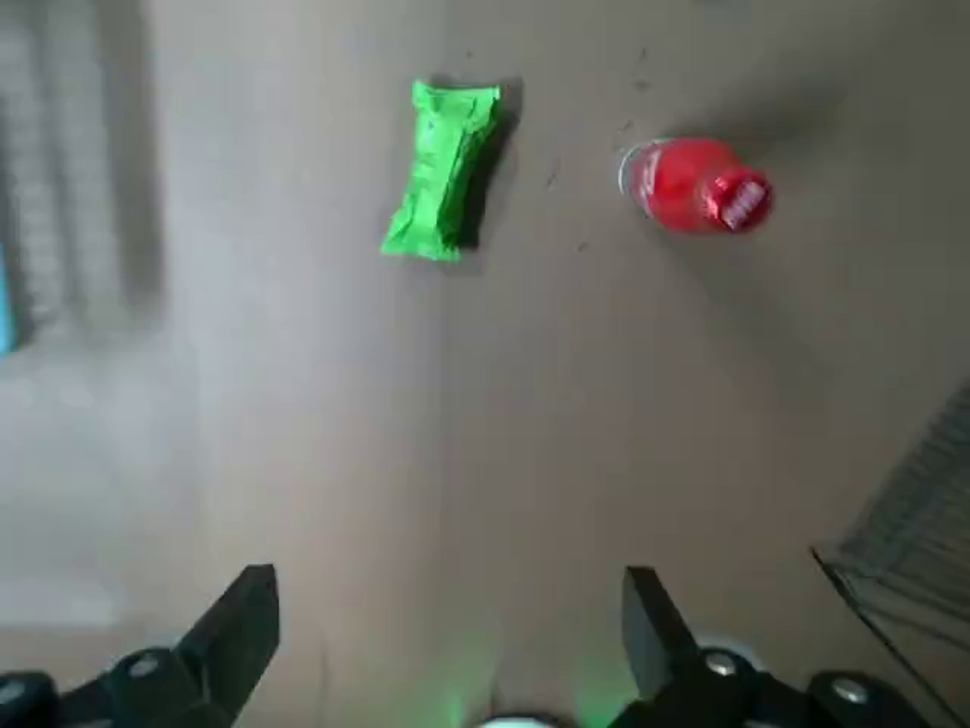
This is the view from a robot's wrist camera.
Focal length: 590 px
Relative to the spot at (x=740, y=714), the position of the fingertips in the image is higher.
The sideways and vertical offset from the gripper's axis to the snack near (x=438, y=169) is 25 millimeters left and 158 millimeters up.
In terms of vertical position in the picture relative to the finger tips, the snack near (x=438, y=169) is further up.
